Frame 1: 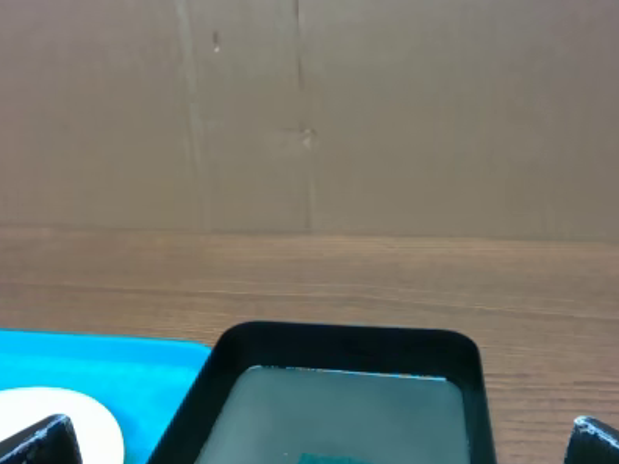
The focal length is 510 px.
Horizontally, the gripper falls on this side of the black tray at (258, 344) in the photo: right
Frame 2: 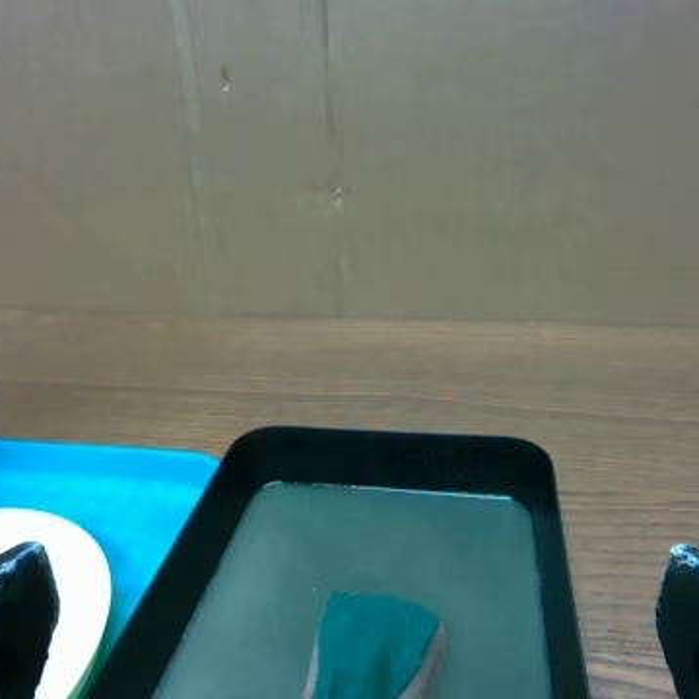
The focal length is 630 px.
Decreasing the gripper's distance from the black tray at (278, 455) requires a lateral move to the left.
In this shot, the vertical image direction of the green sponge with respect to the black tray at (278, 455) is down.
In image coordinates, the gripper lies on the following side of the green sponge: left.
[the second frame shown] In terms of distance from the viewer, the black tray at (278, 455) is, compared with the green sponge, farther.
